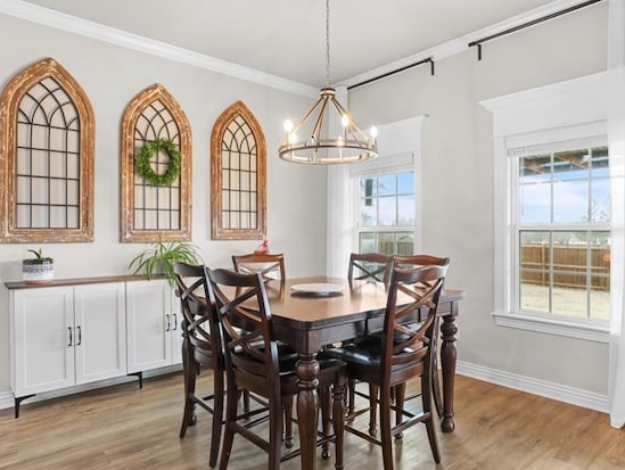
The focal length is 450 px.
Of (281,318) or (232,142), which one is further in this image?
(232,142)

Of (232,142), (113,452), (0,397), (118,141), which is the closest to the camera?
(113,452)

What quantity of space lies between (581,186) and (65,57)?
3949mm

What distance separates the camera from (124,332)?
11.1ft

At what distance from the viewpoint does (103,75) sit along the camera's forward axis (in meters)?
3.63

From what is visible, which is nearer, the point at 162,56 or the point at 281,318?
the point at 281,318

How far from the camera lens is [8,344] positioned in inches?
125

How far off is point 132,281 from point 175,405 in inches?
38.7

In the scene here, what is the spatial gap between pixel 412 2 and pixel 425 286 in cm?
202

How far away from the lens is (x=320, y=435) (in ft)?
7.89

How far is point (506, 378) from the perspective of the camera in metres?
3.56

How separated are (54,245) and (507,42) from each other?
3831 mm

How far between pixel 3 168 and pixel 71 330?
4.01ft

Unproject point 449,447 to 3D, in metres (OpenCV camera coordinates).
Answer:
(0.76, 1.19, 2.51)

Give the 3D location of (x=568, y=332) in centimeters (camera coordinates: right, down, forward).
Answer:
(184, 70, 324)

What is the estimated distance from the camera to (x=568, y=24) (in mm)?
3241

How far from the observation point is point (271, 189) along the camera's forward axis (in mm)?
4725

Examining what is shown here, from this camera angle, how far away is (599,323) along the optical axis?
3146 millimetres

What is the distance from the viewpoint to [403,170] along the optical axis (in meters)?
4.43

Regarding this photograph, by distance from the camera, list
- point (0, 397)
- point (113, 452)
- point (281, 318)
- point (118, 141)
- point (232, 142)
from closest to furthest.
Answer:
point (281, 318)
point (113, 452)
point (0, 397)
point (118, 141)
point (232, 142)

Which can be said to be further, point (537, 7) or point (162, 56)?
point (162, 56)

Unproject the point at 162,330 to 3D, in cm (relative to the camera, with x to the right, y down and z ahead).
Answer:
(-120, 77, 359)

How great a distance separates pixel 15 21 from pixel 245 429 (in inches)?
127
